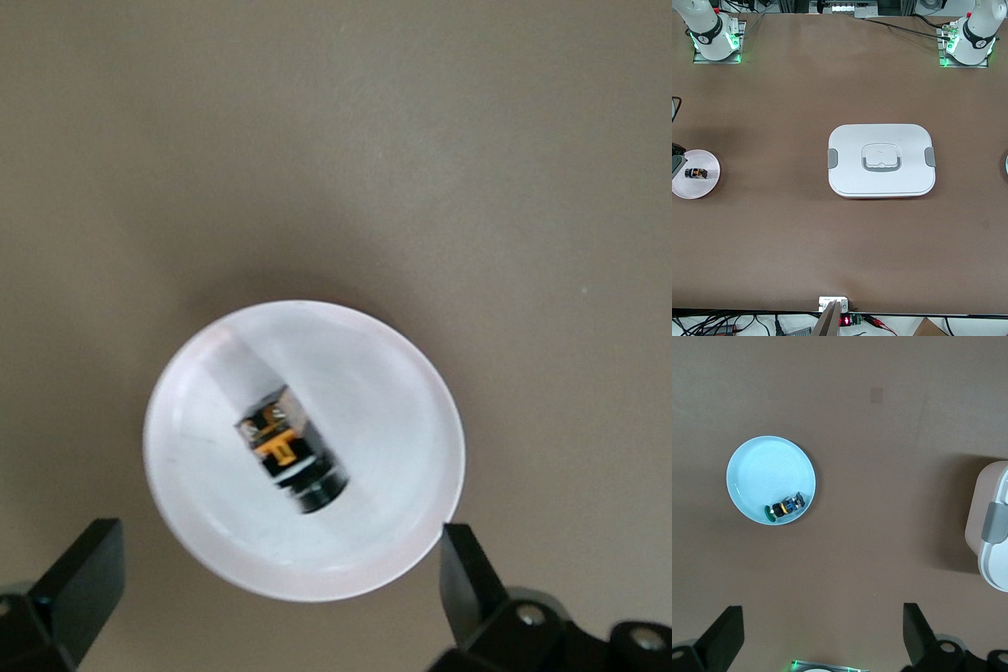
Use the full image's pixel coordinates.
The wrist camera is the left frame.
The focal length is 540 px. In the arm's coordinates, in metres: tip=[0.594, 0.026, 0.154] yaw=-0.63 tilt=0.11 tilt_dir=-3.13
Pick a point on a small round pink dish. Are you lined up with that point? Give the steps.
Small round pink dish: pixel (206, 519)
Spot straight below the gripper: (324, 394)
Gap right in the picture ≈ -0.072 m
Gap up in the picture ≈ -0.078 m
Picture right, in the arm's axes = (cos(yaw), sin(yaw)) = (cos(-0.63), sin(-0.63)) = (0.808, -0.589)
Picture up, in the arm's axes = (-sin(yaw), cos(yaw)) = (0.589, 0.808)
Move = gap right × picture right + gap up × picture up = -0.072 × (0.808, -0.589) + (-0.078) × (0.589, 0.808) = (-0.104, -0.021) m
Target = tip + move = (0.594, 0.026) + (-0.104, -0.021) = (0.490, 0.005) m
Length of the move = √((-0.104)² + (-0.021)²) = 0.106 m
Lined up (within 0.02 m)? 0.106 ≥ 0.02, so no
